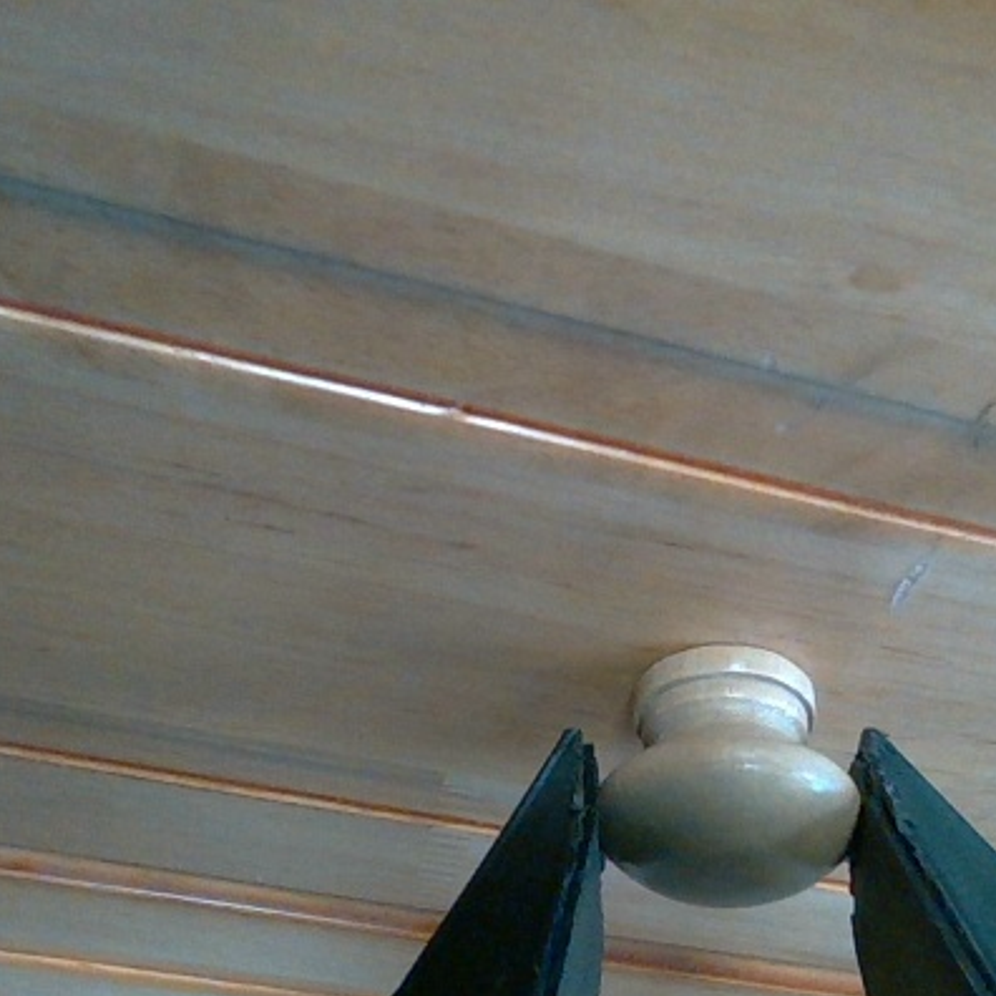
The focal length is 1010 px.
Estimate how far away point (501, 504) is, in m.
0.083
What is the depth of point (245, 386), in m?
0.075
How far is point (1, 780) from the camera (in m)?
0.126
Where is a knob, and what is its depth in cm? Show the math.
Pixel: (728, 798)
Opposite edges: (695, 904), (778, 656)
Span in pixels = √((778 - 695)² + (904 - 656)²) = 262 px
Real span ≈ 2.4 cm
Depth = focal length · real span / span in pixels = 1010 · 2.4 / 262 = 9.3 cm
